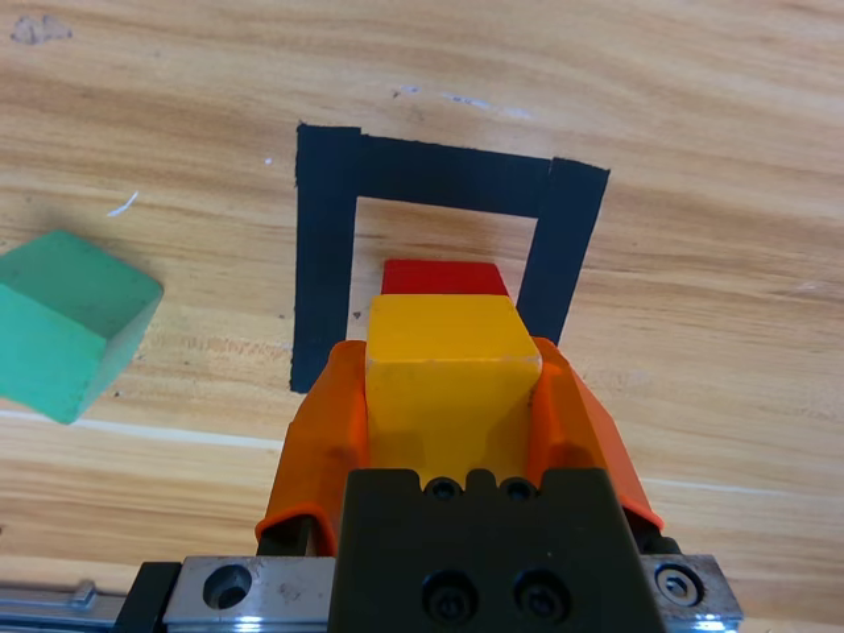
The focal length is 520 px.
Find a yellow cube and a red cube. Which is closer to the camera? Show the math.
Yellow cube: at (451, 376), depth ≈ 12.0 cm
Red cube: at (445, 277), depth ≈ 17.1 cm
Comparison: 12.0 < 17.1
Closer to the camera: yellow cube
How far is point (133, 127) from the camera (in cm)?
16.4
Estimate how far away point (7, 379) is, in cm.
16.0
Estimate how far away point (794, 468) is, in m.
0.233
